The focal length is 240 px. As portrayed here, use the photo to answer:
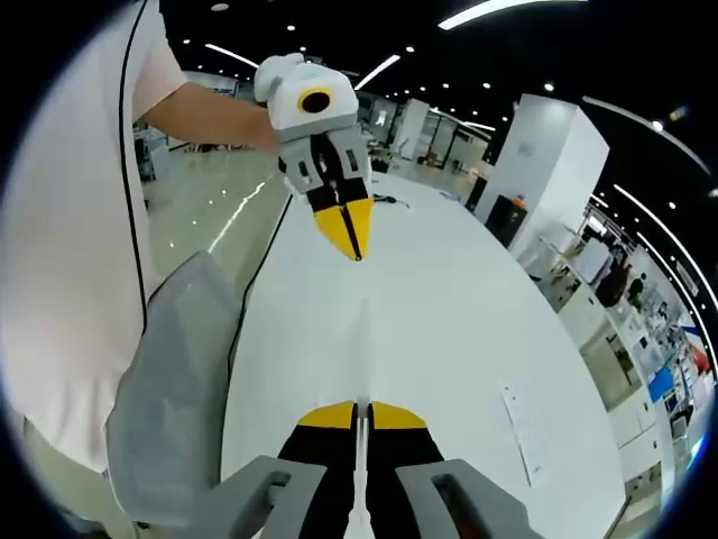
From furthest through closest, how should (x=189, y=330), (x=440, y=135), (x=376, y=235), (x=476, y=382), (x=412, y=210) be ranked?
(x=440, y=135)
(x=412, y=210)
(x=376, y=235)
(x=476, y=382)
(x=189, y=330)

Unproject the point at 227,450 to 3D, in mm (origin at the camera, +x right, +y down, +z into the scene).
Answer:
(-201, 246, 254)

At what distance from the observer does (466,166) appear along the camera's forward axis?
5849mm

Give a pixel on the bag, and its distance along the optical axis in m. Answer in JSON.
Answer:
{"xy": [361, 337], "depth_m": 0.490}

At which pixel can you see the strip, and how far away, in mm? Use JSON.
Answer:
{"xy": [523, 434], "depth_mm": 371}

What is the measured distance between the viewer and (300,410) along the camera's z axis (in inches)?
13.54

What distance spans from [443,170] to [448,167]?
164mm

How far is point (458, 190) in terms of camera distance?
529.8 cm

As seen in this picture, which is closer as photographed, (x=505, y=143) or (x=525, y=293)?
(x=525, y=293)

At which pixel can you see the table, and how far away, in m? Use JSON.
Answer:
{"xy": [449, 326], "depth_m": 0.582}

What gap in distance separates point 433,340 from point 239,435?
0.45 metres

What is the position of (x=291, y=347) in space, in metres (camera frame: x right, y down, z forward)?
(-0.131, 0.113, 0.429)

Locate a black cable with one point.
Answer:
(248, 281)

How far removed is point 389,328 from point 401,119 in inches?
278.03

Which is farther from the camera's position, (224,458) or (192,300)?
(192,300)

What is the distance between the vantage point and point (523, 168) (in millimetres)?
2138

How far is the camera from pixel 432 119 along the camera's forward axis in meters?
5.38

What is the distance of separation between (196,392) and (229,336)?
14.0cm

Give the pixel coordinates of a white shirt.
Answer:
(79,225)

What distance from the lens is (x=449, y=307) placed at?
64.0cm

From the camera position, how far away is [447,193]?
1734mm

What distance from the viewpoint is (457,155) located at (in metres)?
5.85
